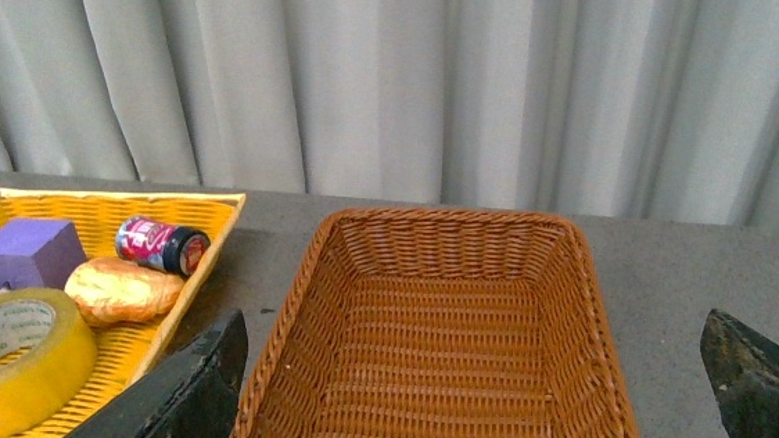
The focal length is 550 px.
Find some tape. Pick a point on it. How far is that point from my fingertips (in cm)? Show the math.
Where the fingertips would meet: pixel (461, 323), depth ≈ 10.0 cm
Tape: pixel (22, 363), depth ≈ 39.0 cm
Ahead = object depth − fingertip depth = 39.0 − 10.0 = 29.0 cm
Right of the fingertips ≈ -29.0 cm
Down from the fingertips ≈ 9.5 cm
Distance = √(ahead² + right² + down²) = √(29.0² + (-29.0)² + 9.5²) = 42.1 cm
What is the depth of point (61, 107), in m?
0.67
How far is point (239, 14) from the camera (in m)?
0.57
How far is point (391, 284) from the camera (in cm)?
52.9
